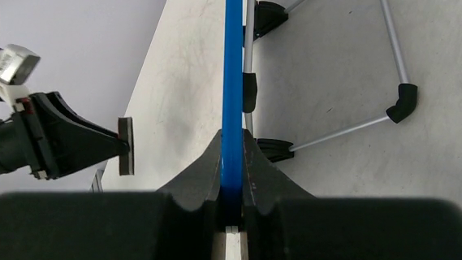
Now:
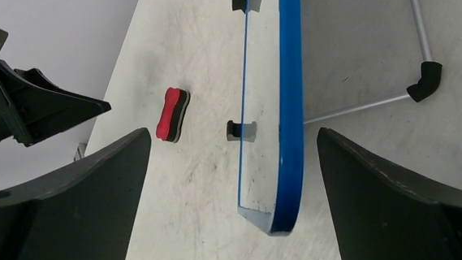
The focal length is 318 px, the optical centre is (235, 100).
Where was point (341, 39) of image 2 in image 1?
[326, 71]
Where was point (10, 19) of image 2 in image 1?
[37, 53]
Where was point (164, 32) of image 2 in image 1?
[175, 64]
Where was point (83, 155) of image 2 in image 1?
[99, 182]
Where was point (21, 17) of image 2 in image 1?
[47, 51]
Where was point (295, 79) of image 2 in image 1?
moved
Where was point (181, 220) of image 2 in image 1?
hidden
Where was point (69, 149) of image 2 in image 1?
[87, 176]
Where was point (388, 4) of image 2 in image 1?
[367, 38]
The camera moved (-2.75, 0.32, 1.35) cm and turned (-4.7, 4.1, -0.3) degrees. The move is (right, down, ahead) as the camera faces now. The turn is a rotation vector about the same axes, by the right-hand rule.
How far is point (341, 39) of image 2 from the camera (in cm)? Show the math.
Match in image 1: (326, 71)
Lens distortion: small
Without the rotation = (326, 71) rotated by (4.7, -4.1, 0.3) degrees = (303, 46)
Disparity in x = 303 - 341 = -38 px
Pixels from centre = 303 - 235 = 68 px
Depth = (focal length · move right - pixels from centre · move ahead) / disparity = (318 · (-2.75) - 68 · 1.35) / (-38) = (-874.5 - 91.8) / (-38) = -966.3 / (-38) = 25.4 cm
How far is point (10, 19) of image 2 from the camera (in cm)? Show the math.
Match in image 1: (37, 53)
Lens distortion: small
Without the rotation = (37, 53) rotated by (4.7, -4.1, 0.3) degrees = (1, 22)
Disparity in x = 1 - 10 = -9 px, too small to triangulate
Depth ≈ 65.1 cm
